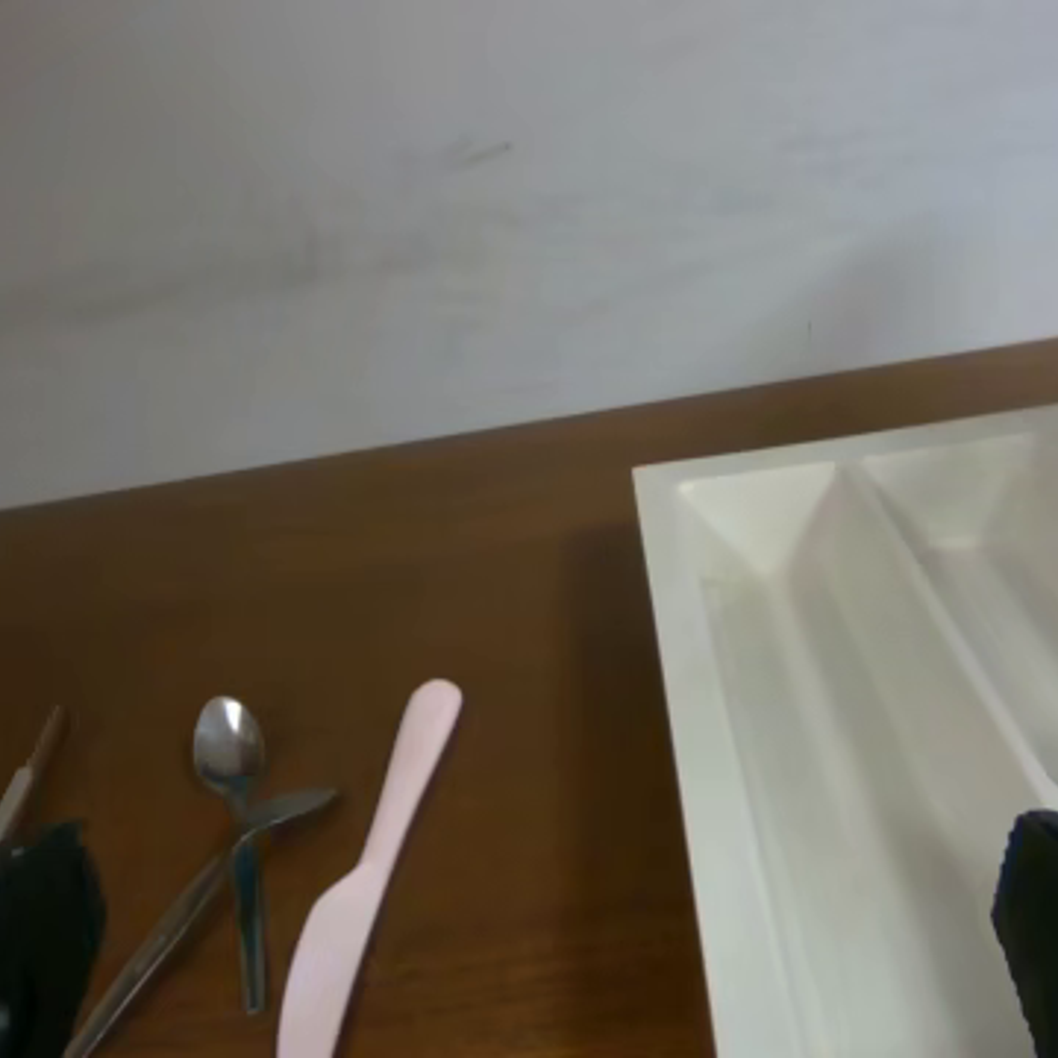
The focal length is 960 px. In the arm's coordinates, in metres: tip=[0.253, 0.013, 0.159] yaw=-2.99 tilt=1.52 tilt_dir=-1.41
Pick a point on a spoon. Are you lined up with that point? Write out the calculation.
Spoon: pixel (230, 745)
Spot straight below the gripper: below the picture
Gap right in the picture ~ -0.153 m
Gap up in the picture ~ 0.214 m
Picture right, in the arm's axes = (cos(yaw), sin(yaw)) = (cos(-2.99), sin(-2.99)) = (-0.989, -0.151)
Picture up, in the arm's axes = (-sin(yaw), cos(yaw)) = (0.151, -0.989)
Move = gap right * picture right + gap up * picture up = -0.153 * (-0.989, -0.151) + 0.214 * (0.151, -0.989) = (0.184, -0.189) m
Target = tip + move = (0.253, 0.013) + (0.184, -0.189) = (0.437, -0.176) m
Distance to move = sqrt(0.184**2 + (-0.189)**2) = 0.264 m
Lined up (within 0.02 m)? 0.264 >= 0.02, so no
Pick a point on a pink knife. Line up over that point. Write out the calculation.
Pink knife: pixel (333, 938)
Spot straight below the gripper: below the picture
Gap right in the picture ~ -0.100 m
Gap up in the picture ~ 0.133 m
Picture right, in the arm's axes = (cos(yaw), sin(yaw)) = (cos(-2.99), sin(-2.99)) = (-0.989, -0.151)
Picture up, in the arm's axes = (-sin(yaw), cos(yaw)) = (0.151, -0.989)
Move = gap right * picture right + gap up * picture up = -0.100 * (-0.989, -0.151) + 0.133 * (0.151, -0.989) = (0.119, -0.116) m
Target = tip + move = (0.253, 0.013) + (0.119, -0.116) = (0.372, -0.103) m
Distance to move = sqrt(0.119**2 + (-0.116)**2) = 0.166 m
Already lined up (within 0.02 m)? 0.166 >= 0.02, so no
